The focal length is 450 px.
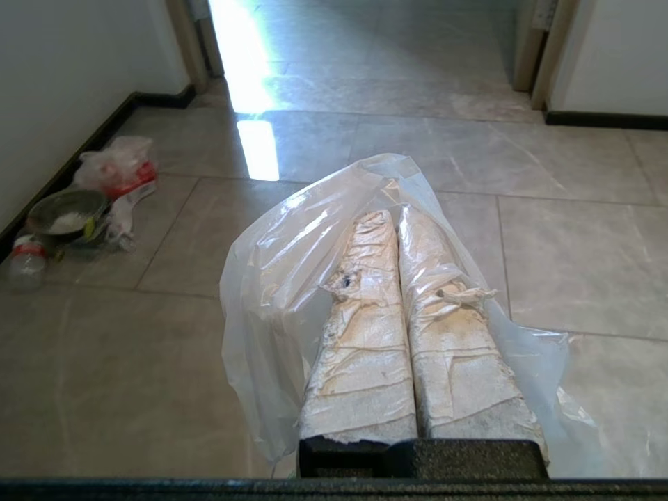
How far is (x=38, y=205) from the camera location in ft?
3.62

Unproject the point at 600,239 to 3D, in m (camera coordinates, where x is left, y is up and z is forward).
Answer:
(-0.639, 0.027, 1.046)

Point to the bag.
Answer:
(271, 292)

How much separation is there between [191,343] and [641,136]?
4.598 feet

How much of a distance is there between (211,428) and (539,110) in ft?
4.44

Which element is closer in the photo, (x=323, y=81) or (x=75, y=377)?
(x=75, y=377)

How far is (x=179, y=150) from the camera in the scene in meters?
1.40

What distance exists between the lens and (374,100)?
5.095 feet

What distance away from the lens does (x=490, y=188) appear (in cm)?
119.9

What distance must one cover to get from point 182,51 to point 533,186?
1.20 m

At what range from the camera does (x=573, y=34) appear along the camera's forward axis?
1.22 m

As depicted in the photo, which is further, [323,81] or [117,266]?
[323,81]

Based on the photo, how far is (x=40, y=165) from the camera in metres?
1.22

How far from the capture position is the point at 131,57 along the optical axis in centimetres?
148.8

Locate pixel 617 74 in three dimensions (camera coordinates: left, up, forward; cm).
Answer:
(-81.9, 51.0, 125.3)

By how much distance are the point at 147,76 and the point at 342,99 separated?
0.66m

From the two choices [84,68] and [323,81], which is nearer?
[84,68]

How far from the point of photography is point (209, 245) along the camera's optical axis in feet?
3.65
